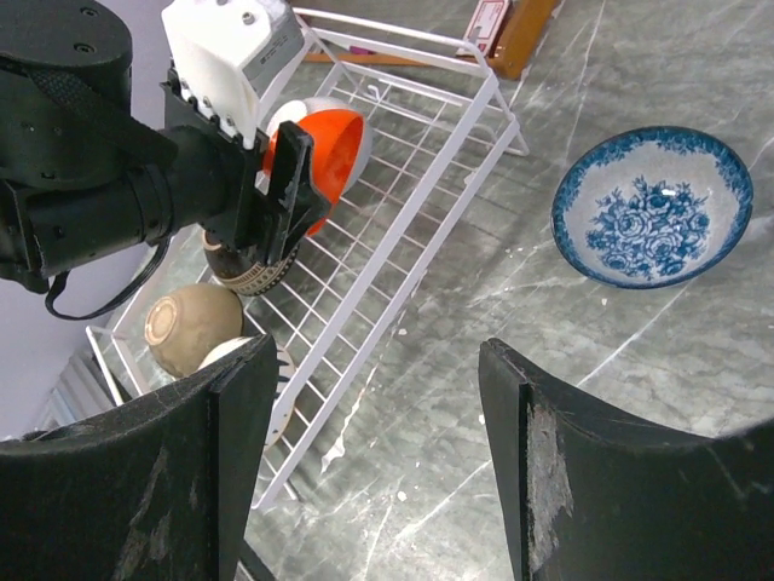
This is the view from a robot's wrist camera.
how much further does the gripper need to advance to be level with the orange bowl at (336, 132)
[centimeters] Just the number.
25.7
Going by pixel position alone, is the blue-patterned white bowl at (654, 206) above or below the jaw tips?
Above
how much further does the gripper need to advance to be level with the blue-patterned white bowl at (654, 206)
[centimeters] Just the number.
18.9
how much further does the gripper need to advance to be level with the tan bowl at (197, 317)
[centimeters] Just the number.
19.5
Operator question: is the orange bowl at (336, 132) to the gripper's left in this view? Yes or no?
Yes
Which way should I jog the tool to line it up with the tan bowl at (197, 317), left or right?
left
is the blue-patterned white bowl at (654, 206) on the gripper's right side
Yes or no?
Yes
